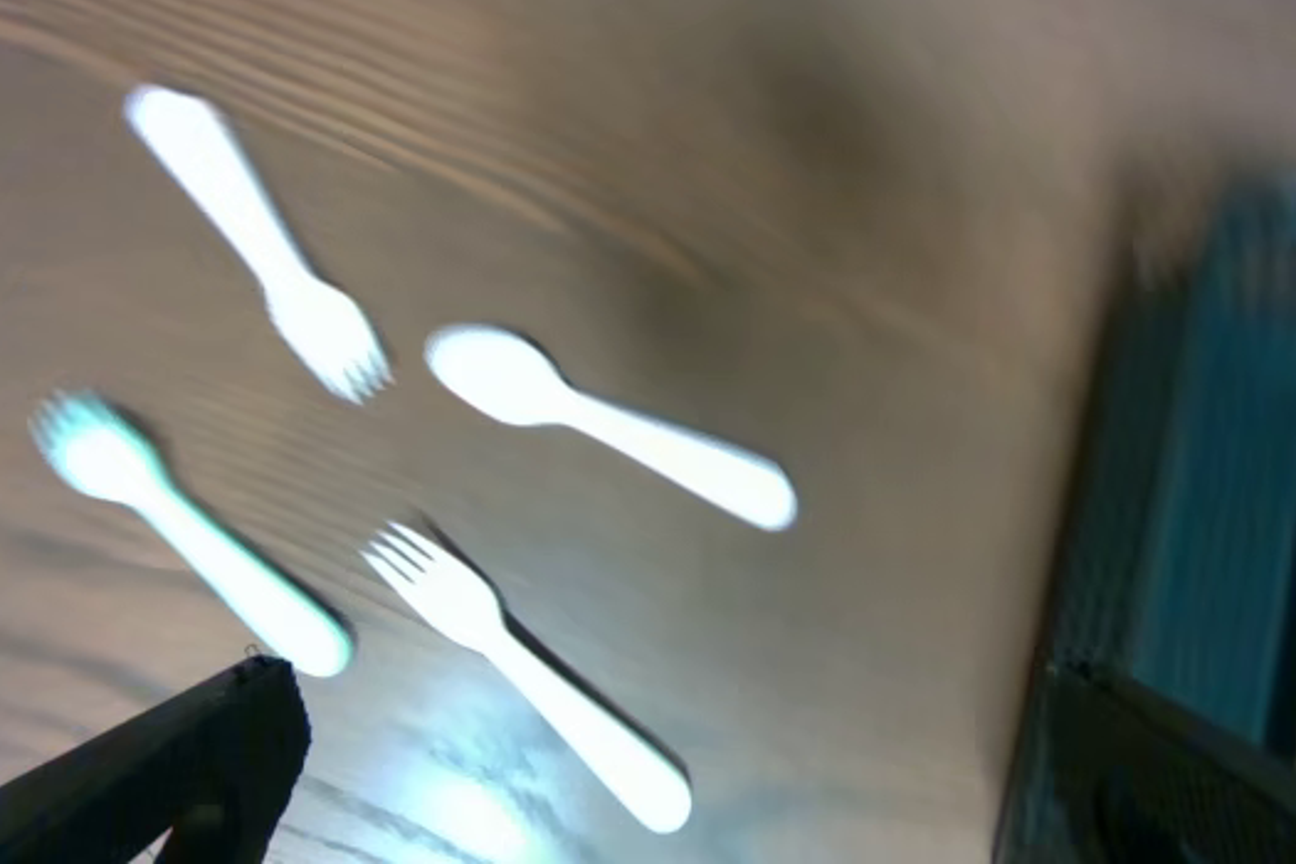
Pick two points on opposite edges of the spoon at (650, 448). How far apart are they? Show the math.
Actual size ≈ 17.3 cm
Opposite edges: (428, 338), (793, 519)
Size in the image = √((793 - 428)² + (519 - 338)²) = 407 px
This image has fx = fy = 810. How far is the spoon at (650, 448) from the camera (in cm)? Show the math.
Depth = focal length × actual size / size in the image = 810 × 17.3 / 407 = 34.4 cm
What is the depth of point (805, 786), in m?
0.327
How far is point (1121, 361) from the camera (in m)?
0.325
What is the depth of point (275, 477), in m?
0.331
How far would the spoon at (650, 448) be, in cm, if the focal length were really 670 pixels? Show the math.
Depth = focal length × actual size / size in the image = 670 × 17.3 / 407 = 28.5 cm
